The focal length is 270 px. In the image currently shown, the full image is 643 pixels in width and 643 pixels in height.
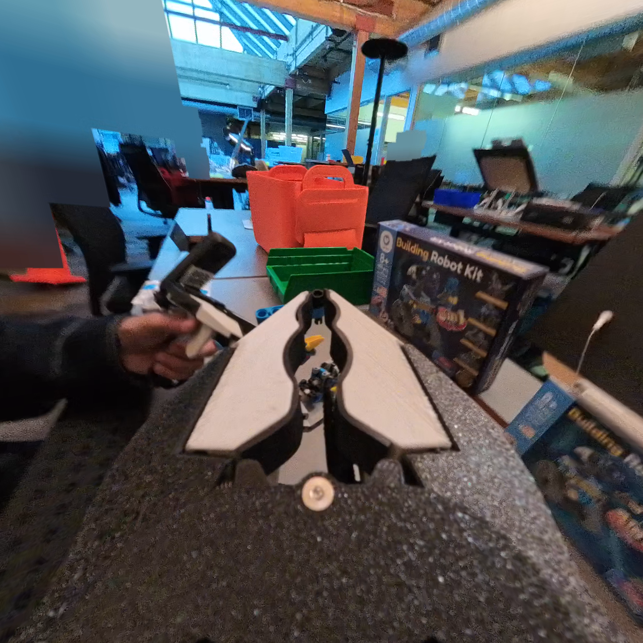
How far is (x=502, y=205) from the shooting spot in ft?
6.37

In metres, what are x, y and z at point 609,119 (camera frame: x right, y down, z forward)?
(2.958, -2.071, 2.770)

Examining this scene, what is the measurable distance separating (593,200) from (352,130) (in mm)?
4110

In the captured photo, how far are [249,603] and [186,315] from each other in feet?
1.04

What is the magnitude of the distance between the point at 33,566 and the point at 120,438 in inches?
4.61

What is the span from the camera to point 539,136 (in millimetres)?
3348

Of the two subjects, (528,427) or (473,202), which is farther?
(473,202)

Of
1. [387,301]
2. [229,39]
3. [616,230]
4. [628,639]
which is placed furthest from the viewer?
[229,39]

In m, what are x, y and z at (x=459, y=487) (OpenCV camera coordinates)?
(0.029, 0.034, 0.056)

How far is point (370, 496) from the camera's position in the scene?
0.05 meters

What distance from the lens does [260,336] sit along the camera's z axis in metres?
0.10

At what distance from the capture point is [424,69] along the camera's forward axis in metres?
4.74

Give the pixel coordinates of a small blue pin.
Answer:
(316, 309)

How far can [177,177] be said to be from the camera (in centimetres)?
276.5

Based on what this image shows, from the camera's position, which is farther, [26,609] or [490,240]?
[490,240]

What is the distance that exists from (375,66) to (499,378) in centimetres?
655.0

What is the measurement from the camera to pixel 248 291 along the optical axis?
2.472ft

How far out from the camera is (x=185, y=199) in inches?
115.06
